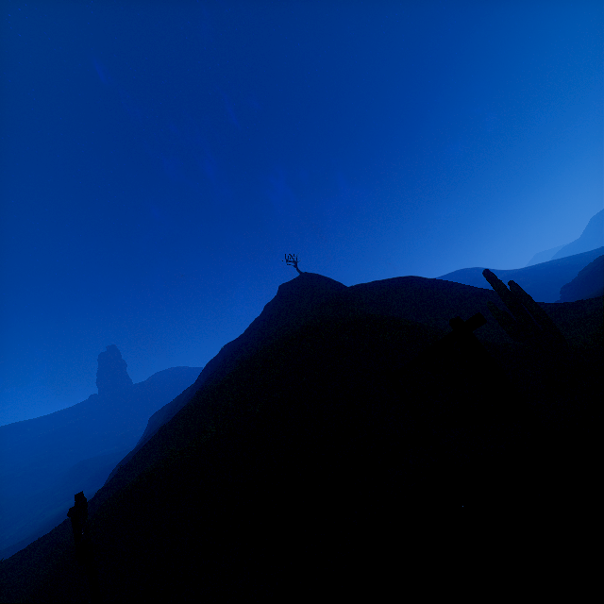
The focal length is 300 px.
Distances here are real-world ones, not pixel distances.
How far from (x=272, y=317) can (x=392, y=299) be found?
15710mm

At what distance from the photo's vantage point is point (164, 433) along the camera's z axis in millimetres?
22125

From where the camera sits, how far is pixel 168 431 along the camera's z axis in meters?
21.2

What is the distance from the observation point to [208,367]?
51219 millimetres

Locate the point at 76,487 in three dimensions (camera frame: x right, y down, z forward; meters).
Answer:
(-59.25, 48.82, 79.50)

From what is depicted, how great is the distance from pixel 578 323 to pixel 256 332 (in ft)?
104

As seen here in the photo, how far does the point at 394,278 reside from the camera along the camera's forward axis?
32.9 meters

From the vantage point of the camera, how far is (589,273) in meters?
63.7

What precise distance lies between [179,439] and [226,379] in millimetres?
4365

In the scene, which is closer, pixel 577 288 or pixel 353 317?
pixel 353 317

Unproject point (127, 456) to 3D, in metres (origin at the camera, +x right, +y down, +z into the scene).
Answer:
(-24.65, 21.84, 42.75)

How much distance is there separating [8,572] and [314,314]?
25372 mm

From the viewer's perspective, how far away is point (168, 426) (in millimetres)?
22156

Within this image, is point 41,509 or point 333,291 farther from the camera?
point 41,509

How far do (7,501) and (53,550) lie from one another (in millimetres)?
94984

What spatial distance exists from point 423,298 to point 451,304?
2.60 meters

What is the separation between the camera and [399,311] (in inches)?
1074

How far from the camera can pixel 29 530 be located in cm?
6475

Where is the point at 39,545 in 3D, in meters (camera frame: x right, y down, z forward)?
(-17.95, 16.60, 20.62)

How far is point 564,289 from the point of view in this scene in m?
70.0

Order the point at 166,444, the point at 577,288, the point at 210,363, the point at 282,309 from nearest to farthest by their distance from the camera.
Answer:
the point at 166,444 < the point at 282,309 < the point at 210,363 < the point at 577,288

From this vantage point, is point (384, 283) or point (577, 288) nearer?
point (384, 283)

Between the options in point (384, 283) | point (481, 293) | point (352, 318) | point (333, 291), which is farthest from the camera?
point (333, 291)
